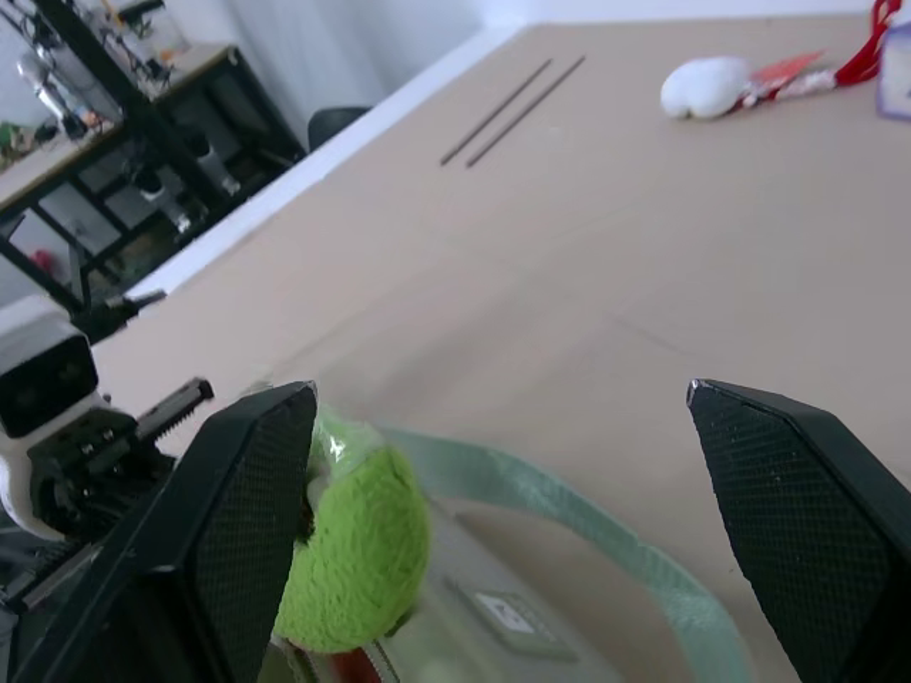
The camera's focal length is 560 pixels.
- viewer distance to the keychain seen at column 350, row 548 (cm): 10.4
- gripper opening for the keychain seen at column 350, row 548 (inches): 1.0
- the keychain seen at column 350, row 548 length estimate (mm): 43
